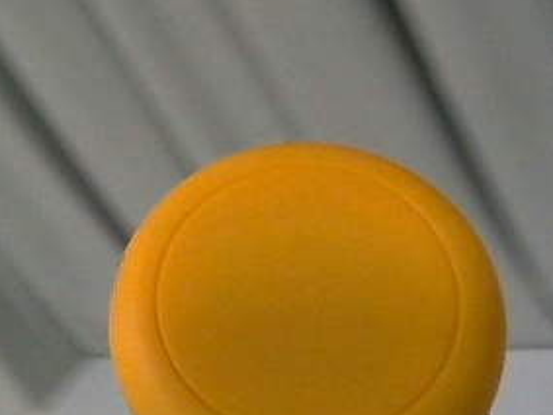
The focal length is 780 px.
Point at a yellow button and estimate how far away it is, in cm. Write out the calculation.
Location: (307, 320)
Opposite edges: (110, 330), (503, 330)
Apparent size = 503 - 110 = 393 px
Actual size ≈ 3.5 cm
Depth = focal length × actual size / apparent size = 780 × 3.5 / 393 = 6.9 cm
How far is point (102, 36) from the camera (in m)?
0.535
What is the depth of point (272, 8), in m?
0.447
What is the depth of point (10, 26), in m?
0.586
